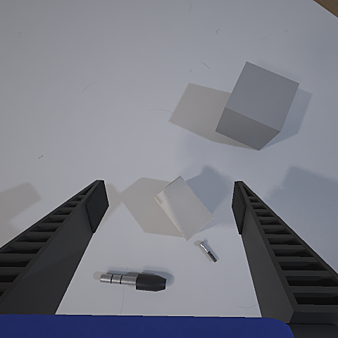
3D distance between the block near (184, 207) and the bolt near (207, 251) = 5.2 centimeters
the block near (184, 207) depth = 16.3 centimeters
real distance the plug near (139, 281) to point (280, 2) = 33.5 centimeters
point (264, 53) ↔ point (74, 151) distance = 22.5 centimeters
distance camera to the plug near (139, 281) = 17.6 centimeters
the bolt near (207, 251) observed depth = 18.5 centimeters
